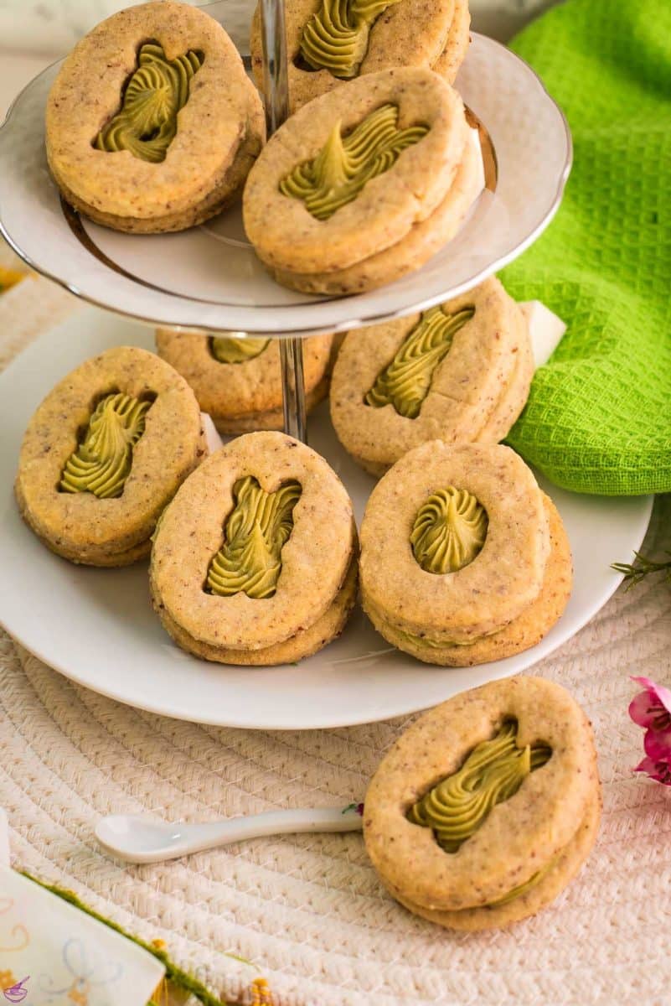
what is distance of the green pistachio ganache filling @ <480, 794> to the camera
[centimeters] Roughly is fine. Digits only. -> 53
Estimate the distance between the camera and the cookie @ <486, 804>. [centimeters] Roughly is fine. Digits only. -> 53
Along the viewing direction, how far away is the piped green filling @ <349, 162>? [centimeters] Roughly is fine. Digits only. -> 54
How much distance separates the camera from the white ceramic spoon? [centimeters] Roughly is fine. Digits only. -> 56
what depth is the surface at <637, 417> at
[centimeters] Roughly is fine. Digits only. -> 65
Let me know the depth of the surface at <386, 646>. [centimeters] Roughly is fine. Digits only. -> 60
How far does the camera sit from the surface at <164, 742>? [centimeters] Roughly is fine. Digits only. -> 60
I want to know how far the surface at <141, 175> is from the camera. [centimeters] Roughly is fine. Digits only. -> 54
